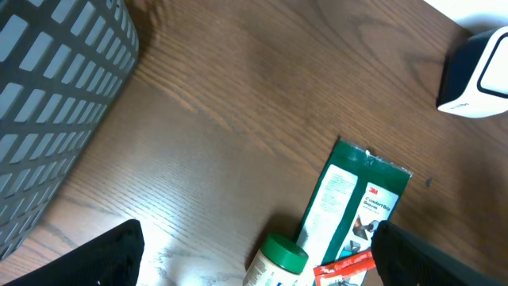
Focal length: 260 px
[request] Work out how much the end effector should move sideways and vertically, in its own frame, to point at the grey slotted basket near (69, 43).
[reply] Go 13.6cm to the left and 5.6cm up.
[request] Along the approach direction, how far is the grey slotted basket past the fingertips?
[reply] I'd say 12.9cm.
